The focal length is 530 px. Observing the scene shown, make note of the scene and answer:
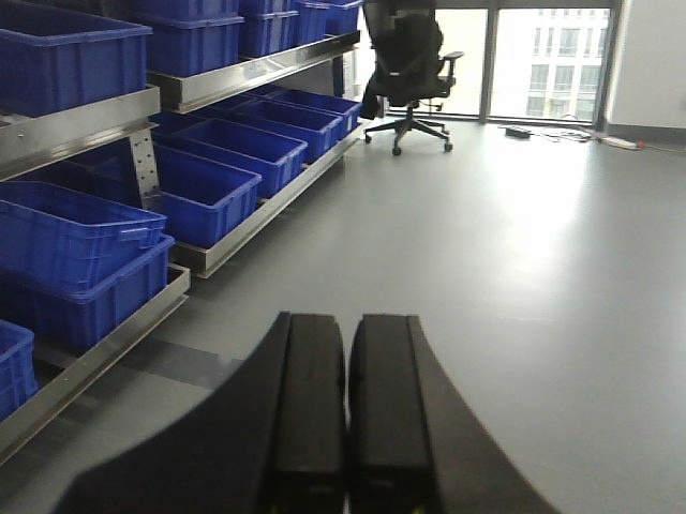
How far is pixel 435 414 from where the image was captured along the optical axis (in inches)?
3.35

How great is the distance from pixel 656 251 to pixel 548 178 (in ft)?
3.904

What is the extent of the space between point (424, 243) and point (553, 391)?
0.948 meters

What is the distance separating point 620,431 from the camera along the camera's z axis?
1.309m

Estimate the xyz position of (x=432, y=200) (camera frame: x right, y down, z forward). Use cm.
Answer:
(53.6, -17.3, 282.5)

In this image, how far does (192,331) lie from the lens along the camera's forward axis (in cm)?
157.4

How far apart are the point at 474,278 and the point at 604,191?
1.748m

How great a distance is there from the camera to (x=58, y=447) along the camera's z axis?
1268mm

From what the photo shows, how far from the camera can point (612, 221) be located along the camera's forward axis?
2.743 m

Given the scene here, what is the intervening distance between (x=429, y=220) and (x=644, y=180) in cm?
172.6

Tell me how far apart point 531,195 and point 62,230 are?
2724mm

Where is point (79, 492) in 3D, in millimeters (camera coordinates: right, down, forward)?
(-29, 29, 61)

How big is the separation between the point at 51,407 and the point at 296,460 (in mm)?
1303

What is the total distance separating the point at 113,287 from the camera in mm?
1251

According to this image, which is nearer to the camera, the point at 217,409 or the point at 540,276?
the point at 217,409

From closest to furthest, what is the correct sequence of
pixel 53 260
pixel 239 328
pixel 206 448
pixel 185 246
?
pixel 206 448
pixel 53 260
pixel 239 328
pixel 185 246

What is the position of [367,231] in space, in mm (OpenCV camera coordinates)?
(159, -6, 2377)

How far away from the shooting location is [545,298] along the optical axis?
1.977 meters

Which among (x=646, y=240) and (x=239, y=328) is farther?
(x=646, y=240)

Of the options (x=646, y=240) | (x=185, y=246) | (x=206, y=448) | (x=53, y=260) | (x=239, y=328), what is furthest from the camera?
(x=646, y=240)

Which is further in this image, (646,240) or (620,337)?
(646,240)

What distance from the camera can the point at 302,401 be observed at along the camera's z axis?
0.089 m

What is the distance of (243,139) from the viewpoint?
3.264m
